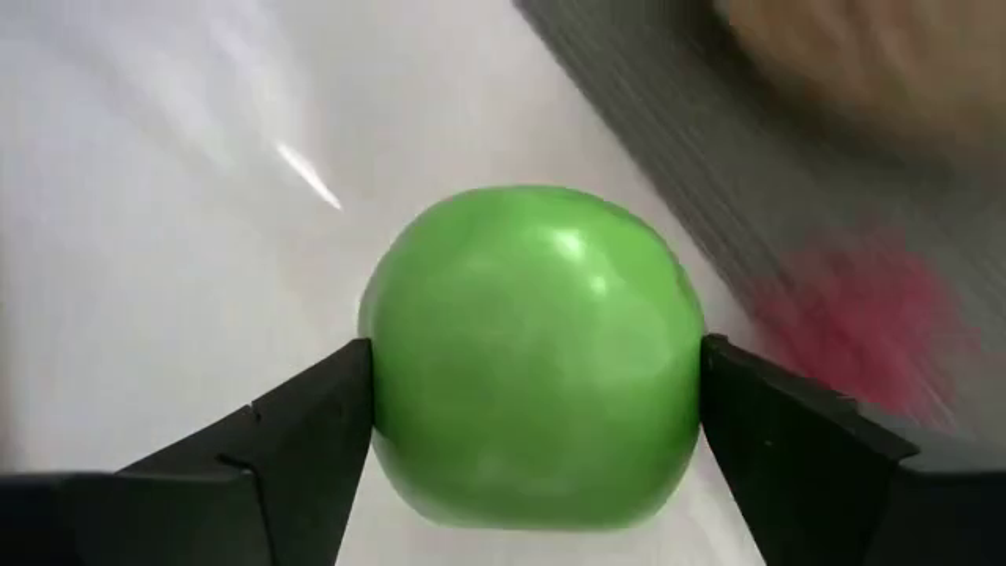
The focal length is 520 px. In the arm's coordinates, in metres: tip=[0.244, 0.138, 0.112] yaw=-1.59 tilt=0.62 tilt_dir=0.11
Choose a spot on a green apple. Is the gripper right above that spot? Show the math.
Green apple: pixel (535, 360)
Going straight down, the gripper lands at: (550, 368)
Offset right in the image: about -0.003 m
Offset up in the image: about 0.000 m
Image right, in the arm's axes = (cos(yaw), sin(yaw)) = (cos(-1.59), sin(-1.59)) = (-0.019, -1.000)
Image up, in the arm's axes = (-sin(yaw), cos(yaw)) = (1.000, -0.019)
Move = offset right * image right + offset up * image up = -0.003 * (-0.019, -1.000) + 0.000 * (1.000, -0.019) = (0.000, 0.003) m
Target = tip + move = (0.244, 0.138) + (0.000, 0.003) = (0.244, 0.141) m
Length of the move = sqrt(0.000^2 + 0.003^2) = 0.003 m
Lined up (within 0.02 m)? 0.003 < 0.02, so yes
